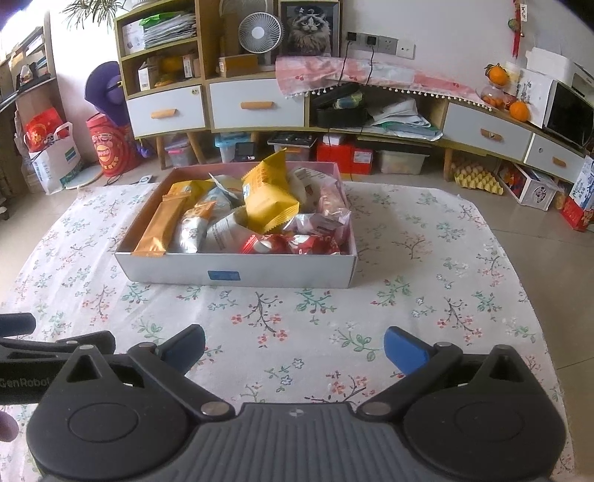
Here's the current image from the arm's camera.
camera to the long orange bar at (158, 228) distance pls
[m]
Roughly 0.264 m.
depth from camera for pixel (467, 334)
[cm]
Roughly 23.5 cm.
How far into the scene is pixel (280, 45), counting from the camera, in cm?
Roughly 89.4 cm.
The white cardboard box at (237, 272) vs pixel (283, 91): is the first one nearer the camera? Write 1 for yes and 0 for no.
1
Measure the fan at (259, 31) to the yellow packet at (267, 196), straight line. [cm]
Roughly 95.8 cm.
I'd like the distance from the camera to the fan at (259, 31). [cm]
Roughly 77.4 cm.
